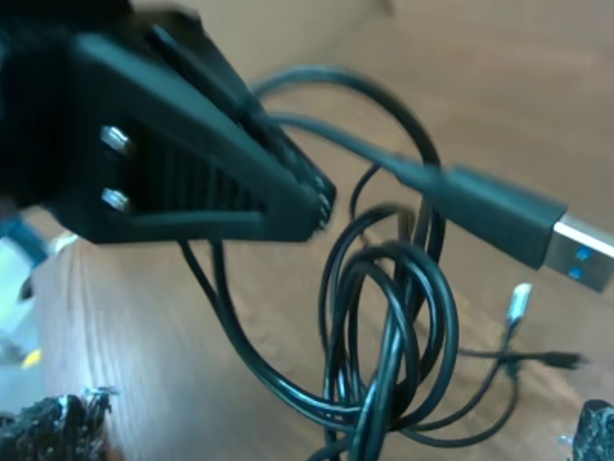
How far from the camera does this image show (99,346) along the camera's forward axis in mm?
656

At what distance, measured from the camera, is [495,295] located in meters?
0.44

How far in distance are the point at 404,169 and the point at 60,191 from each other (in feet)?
0.37

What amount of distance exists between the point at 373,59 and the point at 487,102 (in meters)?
0.29

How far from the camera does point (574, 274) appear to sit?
3.60 inches

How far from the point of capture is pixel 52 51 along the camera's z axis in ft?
0.45

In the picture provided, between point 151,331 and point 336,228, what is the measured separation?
0.26 metres

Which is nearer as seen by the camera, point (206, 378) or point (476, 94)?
point (206, 378)

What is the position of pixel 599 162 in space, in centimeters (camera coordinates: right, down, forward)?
(29.7, -6.9, 48.5)

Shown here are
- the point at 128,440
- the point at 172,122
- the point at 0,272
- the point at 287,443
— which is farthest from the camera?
the point at 0,272

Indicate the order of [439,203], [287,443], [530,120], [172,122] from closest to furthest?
[439,203]
[172,122]
[287,443]
[530,120]

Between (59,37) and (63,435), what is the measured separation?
0.10 m

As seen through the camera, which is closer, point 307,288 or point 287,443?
point 287,443

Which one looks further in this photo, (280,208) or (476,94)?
(476,94)

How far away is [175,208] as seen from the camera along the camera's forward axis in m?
0.16

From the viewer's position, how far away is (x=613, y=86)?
550 mm

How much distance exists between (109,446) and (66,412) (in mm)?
510

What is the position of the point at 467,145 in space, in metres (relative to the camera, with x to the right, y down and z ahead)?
(0.197, -0.104, 0.597)

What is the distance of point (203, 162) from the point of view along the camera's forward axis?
151mm

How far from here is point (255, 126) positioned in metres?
0.15

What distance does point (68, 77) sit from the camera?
0.468 feet

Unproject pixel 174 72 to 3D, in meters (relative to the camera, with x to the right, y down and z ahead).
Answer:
(-0.038, -0.046, 0.148)

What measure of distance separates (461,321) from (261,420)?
20.4cm
